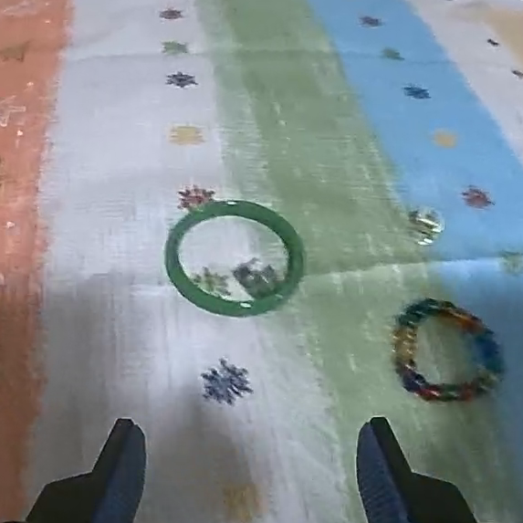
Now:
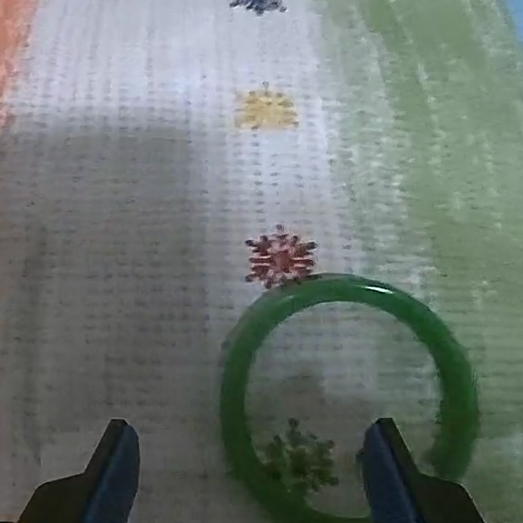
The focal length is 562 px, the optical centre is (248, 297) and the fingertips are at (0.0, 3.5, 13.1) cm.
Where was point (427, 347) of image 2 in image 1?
[277, 234]
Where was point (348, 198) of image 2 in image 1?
[232, 172]
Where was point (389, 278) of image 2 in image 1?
[253, 202]
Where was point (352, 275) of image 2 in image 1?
[234, 204]
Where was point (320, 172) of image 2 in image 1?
[217, 162]
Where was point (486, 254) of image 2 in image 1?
[314, 193]
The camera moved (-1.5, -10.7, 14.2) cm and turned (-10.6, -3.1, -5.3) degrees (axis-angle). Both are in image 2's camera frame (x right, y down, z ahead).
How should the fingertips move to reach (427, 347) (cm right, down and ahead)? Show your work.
Same point in image 1: (277, 234)
Lens distortion: small
Without the rotation = (277, 234) rotated by (10.6, 3.1, 5.3) degrees = (320, 129)
Parallax in y = 129 − 347 = -218 px
Pixels from centre = 129 − 297 = -168 px
Depth = (focal length × move down − pixels from centre × move ahead) ÷ parallax = (562 × (-10.7) − (-168) × 14.2) ÷ (-218) = (-6013.4 − (-2385.6)) ÷ (-218) = -3627.8 ÷ (-218) = 16.6 cm
Right of the camera ≈ 5.5 cm
Down from the camera ≈ 1.5 cm
Offset = (right, down, depth) − fingertips = (5.5, 1.5, 16.6) − (0.0, 3.5, 13.1) = (5.5, -2.0, 3.5) cm
If I closed now, would that point be between the fingertips? no
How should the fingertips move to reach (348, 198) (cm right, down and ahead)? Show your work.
Same point in image 1: (232, 172)
Lens distortion: small
Without the rotation = (232, 172) rotated by (10.6, 3.1, 5.3) degrees = (280, 57)
Parallax in y = 57 − 198 = -141 px
Pixels from centre = 57 − 297 = -240 px
Depth = (focal length × move down − pixels from centre × move ahead) ÷ parallax = (562 × (-10.7) − (-240) × 14.2) ÷ (-141) = (-6013.4 − (-3408)) ÷ (-141) = -2605.4 ÷ (-141) = 18.5 cm
Right of the camera = (x − centre x) × depth ÷ focal length = (348 − 248) × 18.5 ÷ 562 = 3.3 cm
Down from the camera = (y − centre y) × depth ÷ focal length = (198 − 297) × 18.5 ÷ 562 = -3.3 cm
Offset = (right, down, depth) − fingertips = (3.3, -3.3, 18.5) − (0.0, 3.5, 13.1) = (3.3, -6.8, 5.4) cm
If I closed now, would that point be between the fingertips? no
